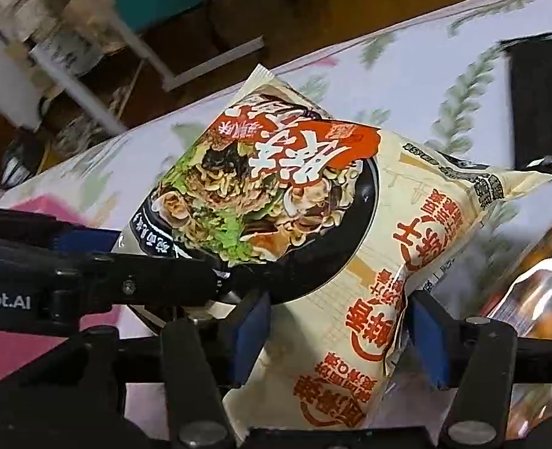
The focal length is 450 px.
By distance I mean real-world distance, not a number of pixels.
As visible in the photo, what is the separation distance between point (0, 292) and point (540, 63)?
314 millimetres

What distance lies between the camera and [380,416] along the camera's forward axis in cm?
22.1

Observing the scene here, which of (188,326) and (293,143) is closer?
(188,326)

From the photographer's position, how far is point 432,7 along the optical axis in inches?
41.27

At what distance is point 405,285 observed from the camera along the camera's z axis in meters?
0.133

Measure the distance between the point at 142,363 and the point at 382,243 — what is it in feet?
0.268

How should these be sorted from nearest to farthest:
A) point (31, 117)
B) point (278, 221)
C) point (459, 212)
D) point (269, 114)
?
point (459, 212)
point (278, 221)
point (269, 114)
point (31, 117)

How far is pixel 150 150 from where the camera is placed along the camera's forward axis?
19.99 inches

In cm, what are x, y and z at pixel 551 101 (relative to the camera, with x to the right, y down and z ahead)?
(16.6, -7.4, 23.5)

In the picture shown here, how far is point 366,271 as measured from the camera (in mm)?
139

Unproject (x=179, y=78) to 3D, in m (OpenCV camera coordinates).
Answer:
(-0.320, -0.461, 1.396)

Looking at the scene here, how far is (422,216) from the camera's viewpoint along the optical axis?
13.6cm

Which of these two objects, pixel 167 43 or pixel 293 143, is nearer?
pixel 293 143

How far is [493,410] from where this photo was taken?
0.193 ft

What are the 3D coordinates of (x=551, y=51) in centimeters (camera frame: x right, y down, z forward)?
(18.3, -11.6, 25.0)

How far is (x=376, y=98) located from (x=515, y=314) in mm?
215

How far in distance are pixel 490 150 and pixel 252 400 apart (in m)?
0.210

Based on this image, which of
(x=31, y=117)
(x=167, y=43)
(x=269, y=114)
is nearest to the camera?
(x=269, y=114)

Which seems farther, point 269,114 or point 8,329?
point 269,114

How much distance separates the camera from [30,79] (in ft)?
5.751

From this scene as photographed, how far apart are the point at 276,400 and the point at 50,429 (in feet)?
0.325

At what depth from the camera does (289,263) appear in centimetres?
15.6

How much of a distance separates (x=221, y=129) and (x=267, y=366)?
0.348ft
